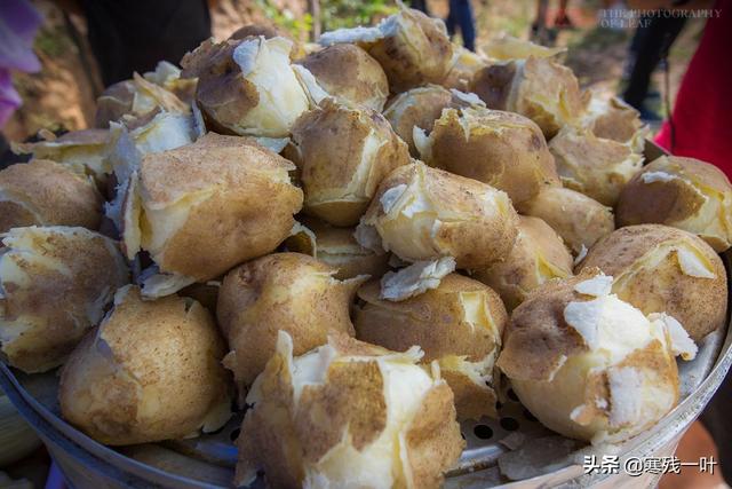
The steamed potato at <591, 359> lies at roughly 34.8 cm from the camera.
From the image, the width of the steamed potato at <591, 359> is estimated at 6.3 cm.
